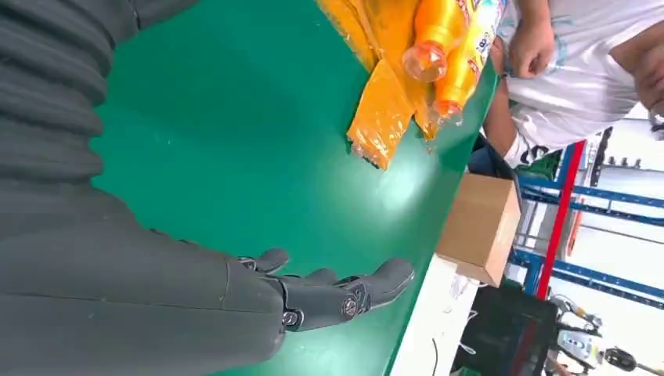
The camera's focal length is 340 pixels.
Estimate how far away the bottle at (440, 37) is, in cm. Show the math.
Physical size ≈ 6.2 cm
Edge pixels: (415, 28), (457, 43)
Size in the image = √((457 − 415)² + (43 − 28)²) = 45 px
Distance from the camera = focal length × physical size / size in the image = 340 × 6.2 / 45 = 46.8 cm
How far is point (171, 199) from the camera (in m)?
0.277
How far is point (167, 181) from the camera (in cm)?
27.2
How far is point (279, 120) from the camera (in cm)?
35.2
